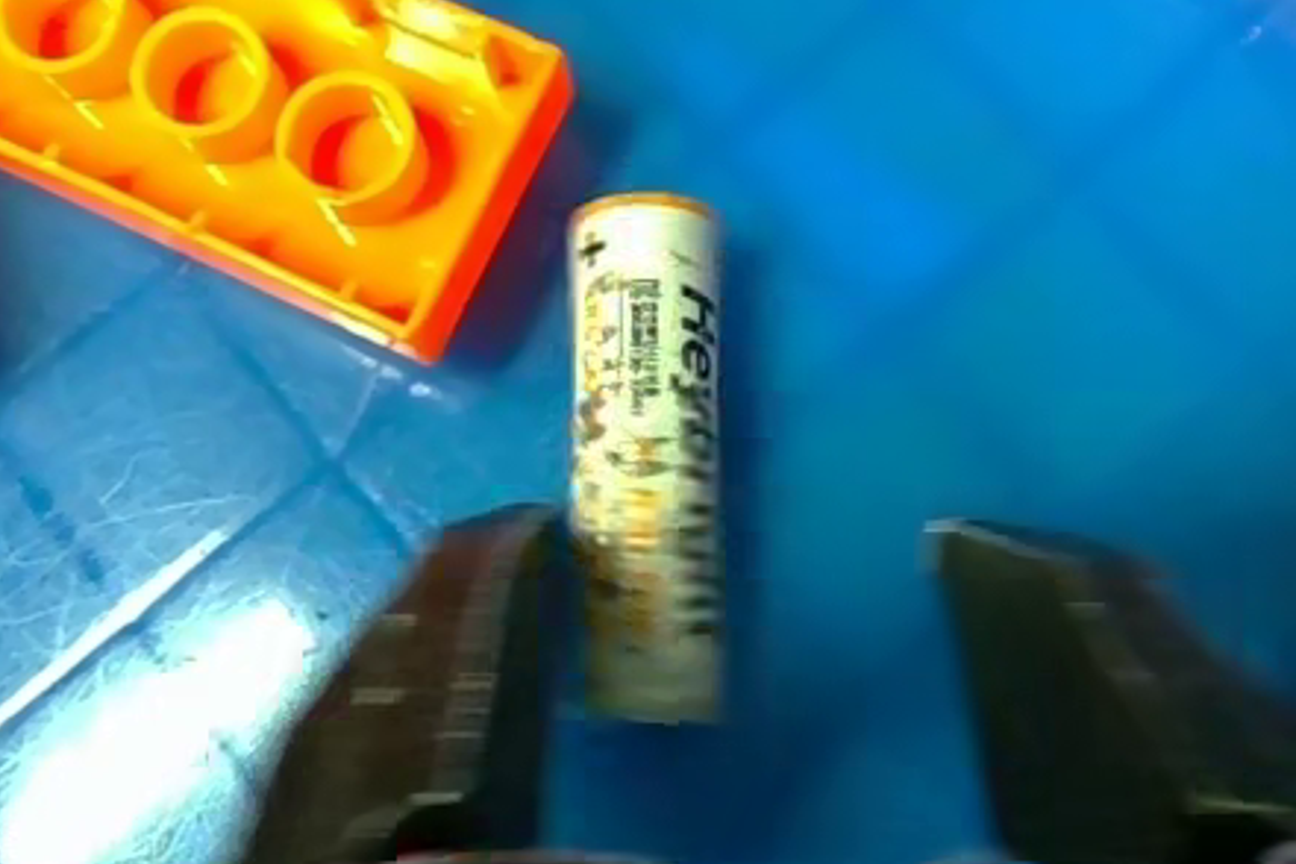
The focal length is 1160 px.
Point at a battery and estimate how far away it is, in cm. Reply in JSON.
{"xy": [642, 251], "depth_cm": 10.9}
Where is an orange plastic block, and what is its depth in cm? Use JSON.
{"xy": [310, 121], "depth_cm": 10.9}
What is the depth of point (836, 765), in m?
0.115
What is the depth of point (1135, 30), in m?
0.131
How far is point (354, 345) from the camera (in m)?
0.120
